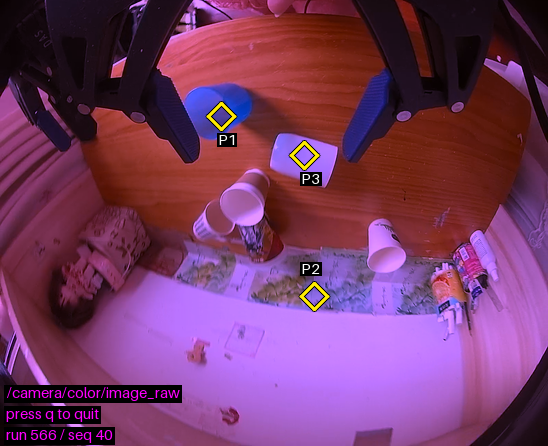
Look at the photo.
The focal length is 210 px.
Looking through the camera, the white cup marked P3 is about 283mm away.
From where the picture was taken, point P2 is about 475mm away.
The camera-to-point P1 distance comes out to 224mm.
